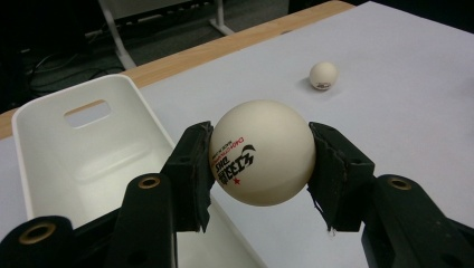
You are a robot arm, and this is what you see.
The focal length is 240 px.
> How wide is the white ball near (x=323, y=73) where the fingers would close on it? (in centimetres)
3.7 centimetres.
